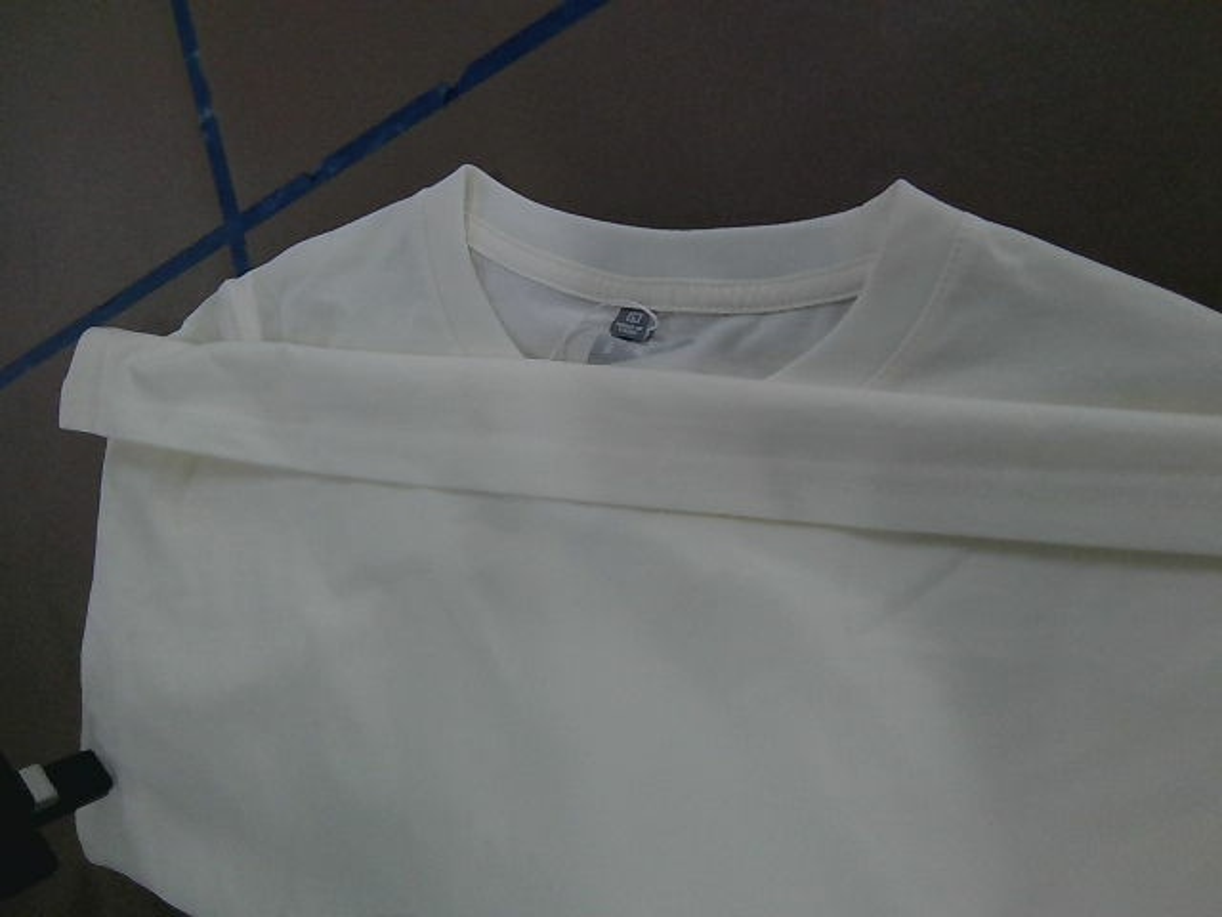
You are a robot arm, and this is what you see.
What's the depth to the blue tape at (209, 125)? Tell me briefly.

It's 41.5 centimetres away.

